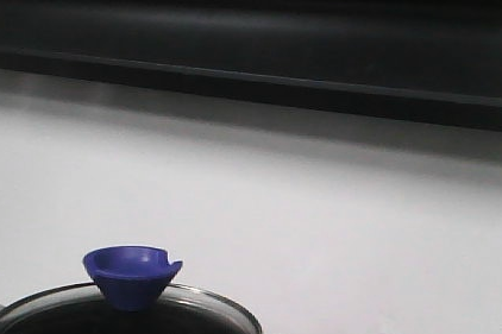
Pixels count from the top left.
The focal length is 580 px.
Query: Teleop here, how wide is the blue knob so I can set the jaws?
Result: 48 millimetres.
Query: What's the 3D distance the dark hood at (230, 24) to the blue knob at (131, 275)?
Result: 300 millimetres.
